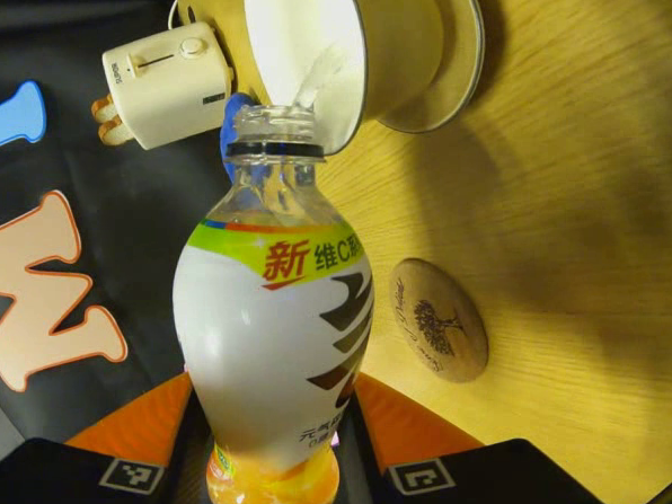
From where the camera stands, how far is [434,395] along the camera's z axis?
0.275 m

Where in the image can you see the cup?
[309, 38]

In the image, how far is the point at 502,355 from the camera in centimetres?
17.5

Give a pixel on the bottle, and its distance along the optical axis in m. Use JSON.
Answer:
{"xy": [273, 330], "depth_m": 0.080}

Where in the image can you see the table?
(626,185)

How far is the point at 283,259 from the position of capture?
8.2 centimetres

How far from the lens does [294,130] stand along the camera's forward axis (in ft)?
0.301

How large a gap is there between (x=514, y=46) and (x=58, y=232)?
0.719 meters

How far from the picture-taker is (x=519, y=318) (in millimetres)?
153

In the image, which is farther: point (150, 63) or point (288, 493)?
point (150, 63)

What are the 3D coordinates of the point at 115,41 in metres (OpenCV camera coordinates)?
(-0.451, -0.509, 0.534)

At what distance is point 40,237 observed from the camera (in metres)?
0.508

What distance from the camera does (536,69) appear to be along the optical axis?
0.089m

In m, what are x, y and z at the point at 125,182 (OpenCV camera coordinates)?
(-0.391, -0.145, 0.580)

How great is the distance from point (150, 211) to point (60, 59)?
45.4 centimetres

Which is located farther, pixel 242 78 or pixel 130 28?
pixel 130 28

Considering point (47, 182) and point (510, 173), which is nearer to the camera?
point (510, 173)

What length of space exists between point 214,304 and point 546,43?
0.129m

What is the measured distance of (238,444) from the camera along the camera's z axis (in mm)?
100

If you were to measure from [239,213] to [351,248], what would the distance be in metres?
0.030
